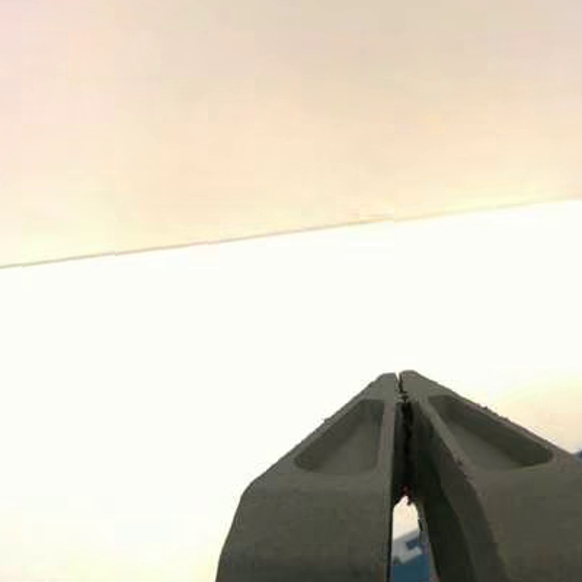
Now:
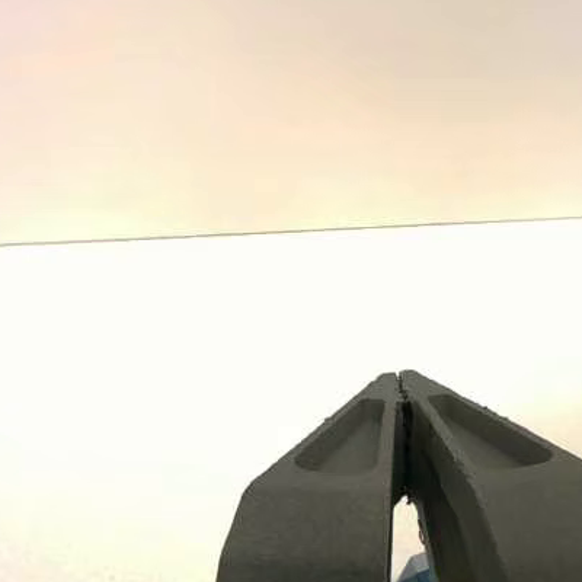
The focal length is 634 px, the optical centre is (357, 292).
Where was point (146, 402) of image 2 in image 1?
[85, 422]
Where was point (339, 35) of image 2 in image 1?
[254, 50]
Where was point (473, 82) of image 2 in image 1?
[391, 87]
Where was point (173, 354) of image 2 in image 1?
[110, 372]
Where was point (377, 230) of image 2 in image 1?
[309, 232]
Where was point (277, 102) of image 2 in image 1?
[197, 117]
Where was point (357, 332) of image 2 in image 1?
[291, 337]
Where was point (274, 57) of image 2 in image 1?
[190, 74]
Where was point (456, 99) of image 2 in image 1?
[375, 104]
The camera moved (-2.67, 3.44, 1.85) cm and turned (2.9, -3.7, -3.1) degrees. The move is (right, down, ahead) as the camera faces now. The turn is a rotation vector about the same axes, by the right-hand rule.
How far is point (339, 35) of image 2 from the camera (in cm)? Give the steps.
In image 1: (254, 50)
Lens distortion: small
Corrected for the turn = (254, 50) rotated by (-2.9, 3.7, 3.1) degrees = (309, 84)
Disparity in y = 84 - 35 = 49 px
Pixels from centre = 84 - 292 = -208 px
Depth = (focal length * move down - pixels from centre * move ahead) / disparity = (634 * 3.44 - (-208) * 1.85) / 49 = (2180.96 - (-384.8)) / 49 = 2565.76 / 49 = 52.4 cm
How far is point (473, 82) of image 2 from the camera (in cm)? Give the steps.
In image 1: (391, 87)
Lens distortion: small
Corrected for the turn = (391, 87) rotated by (-2.9, 3.7, 3.1) degrees = (442, 124)
Disparity in y = 124 - 82 = 42 px
Pixels from centre = 124 - 292 = -168 px
Depth = (focal length * move down - pixels from centre * move ahead) / disparity = (634 * 3.44 - (-168) * 1.85) / 42 = (2180.96 - (-310.8)) / 42 = 2491.76 / 42 = 59.3 cm
